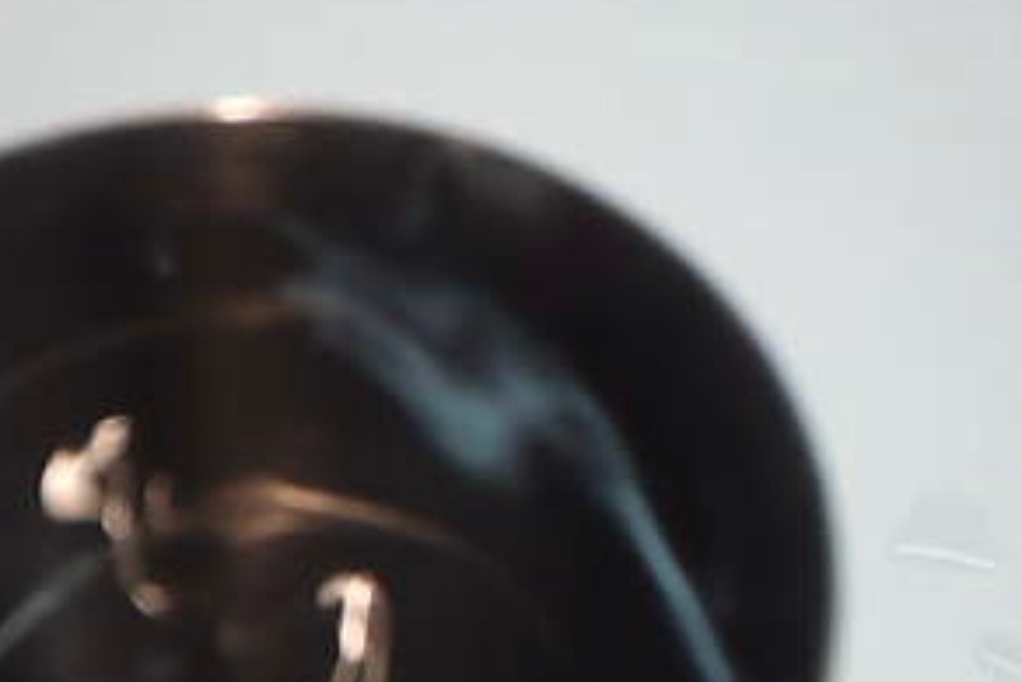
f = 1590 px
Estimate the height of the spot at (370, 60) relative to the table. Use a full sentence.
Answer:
Measured up from the table, the spot at (370, 60) is at 0.0cm.
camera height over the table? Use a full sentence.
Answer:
The camera is 19.9cm above the table.
